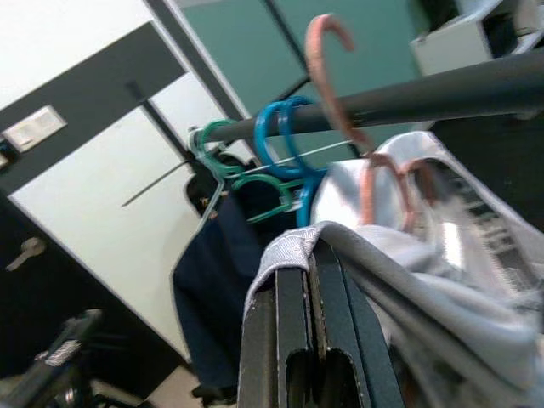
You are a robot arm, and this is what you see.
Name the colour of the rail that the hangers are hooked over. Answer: The rail is dark grey.
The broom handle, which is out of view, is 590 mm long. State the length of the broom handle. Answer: The broom handle is 590 mm long.
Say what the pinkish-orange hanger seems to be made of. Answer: The pinkish-orange hanger seems to be made of plastic.
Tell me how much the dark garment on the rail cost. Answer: I can't tell what the dark garment cost from a photo.
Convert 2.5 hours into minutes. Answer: 2.5 hours is 150 minutes.
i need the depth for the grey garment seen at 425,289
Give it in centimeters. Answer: 9.9 centimeters
